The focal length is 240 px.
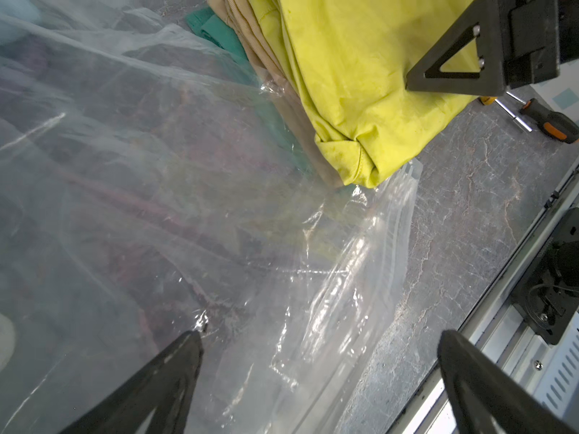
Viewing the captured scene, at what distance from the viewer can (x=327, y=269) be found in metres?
0.26

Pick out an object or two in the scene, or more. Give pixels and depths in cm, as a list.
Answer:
- bag [303, 263]: 26.2 cm

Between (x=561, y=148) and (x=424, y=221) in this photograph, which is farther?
(x=561, y=148)

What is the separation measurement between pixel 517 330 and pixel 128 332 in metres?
0.42

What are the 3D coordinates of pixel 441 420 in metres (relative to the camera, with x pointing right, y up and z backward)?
(0.157, -0.197, -0.238)

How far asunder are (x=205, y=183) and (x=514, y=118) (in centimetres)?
48.0

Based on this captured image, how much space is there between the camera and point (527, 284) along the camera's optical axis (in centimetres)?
27.7

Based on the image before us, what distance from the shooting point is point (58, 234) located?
0.806ft

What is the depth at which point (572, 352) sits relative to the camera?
268 millimetres

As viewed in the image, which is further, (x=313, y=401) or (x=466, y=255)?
(x=466, y=255)

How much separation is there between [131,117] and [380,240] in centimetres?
30.8

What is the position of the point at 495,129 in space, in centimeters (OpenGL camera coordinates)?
(32.9, 13.0, -34.9)

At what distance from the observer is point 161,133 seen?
282 millimetres

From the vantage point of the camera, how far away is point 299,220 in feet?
0.90

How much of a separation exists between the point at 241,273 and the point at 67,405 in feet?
0.51

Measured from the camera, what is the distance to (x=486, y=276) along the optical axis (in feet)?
0.93

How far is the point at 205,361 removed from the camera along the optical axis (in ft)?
0.76
